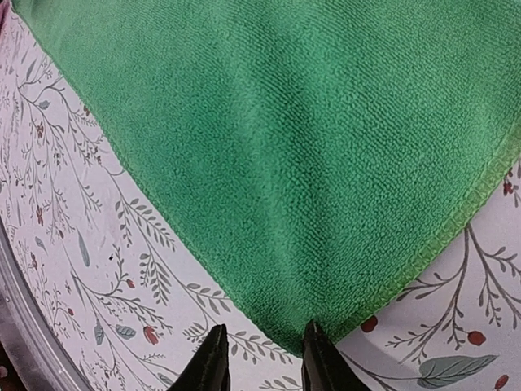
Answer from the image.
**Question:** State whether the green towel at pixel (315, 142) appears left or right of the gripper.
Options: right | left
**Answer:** right

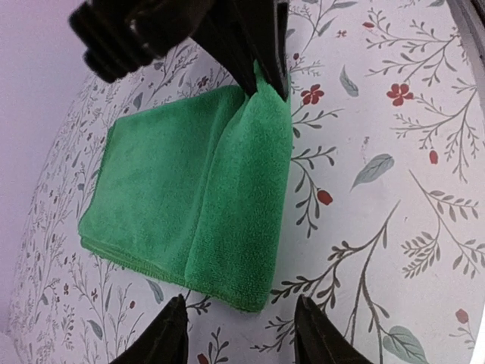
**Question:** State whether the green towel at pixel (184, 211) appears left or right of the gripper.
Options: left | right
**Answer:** left

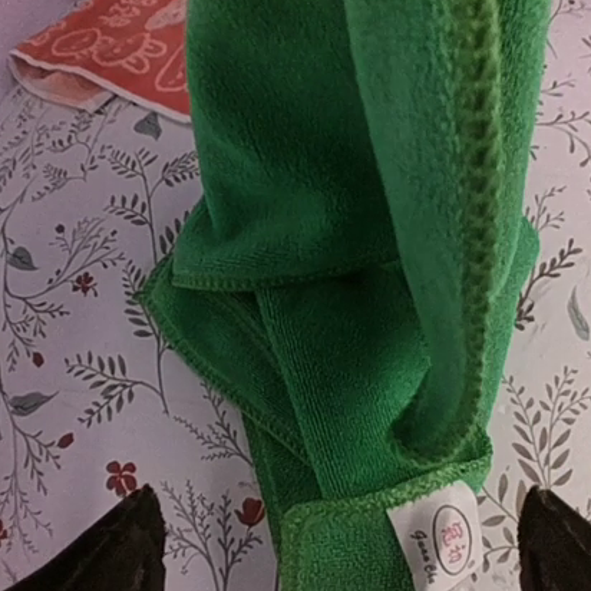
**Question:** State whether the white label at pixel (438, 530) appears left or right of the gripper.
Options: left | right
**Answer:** right

